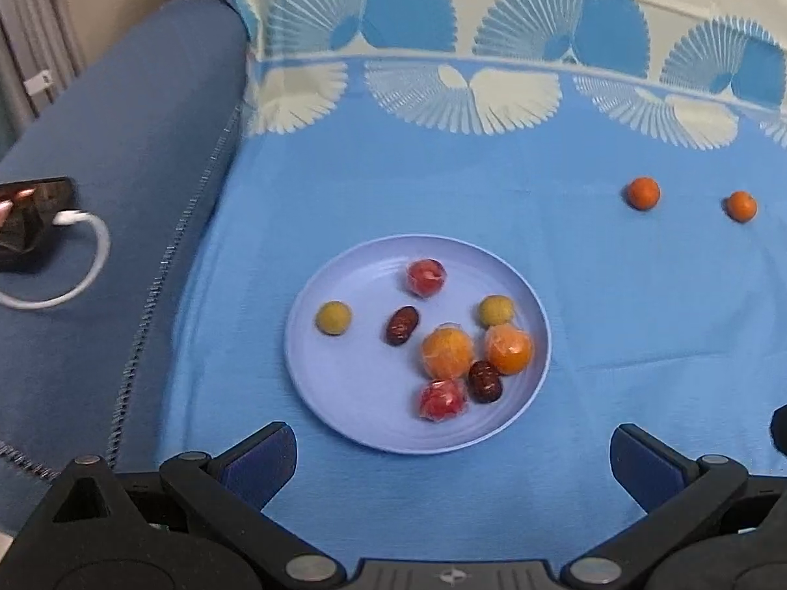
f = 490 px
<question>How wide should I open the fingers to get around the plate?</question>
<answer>~0.198 metres.</answer>
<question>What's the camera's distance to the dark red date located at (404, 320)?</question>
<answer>~0.370 metres.</answer>
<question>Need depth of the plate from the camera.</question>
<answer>~0.349 metres.</answer>
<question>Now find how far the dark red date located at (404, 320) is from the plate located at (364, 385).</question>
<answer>~0.059 metres.</answer>
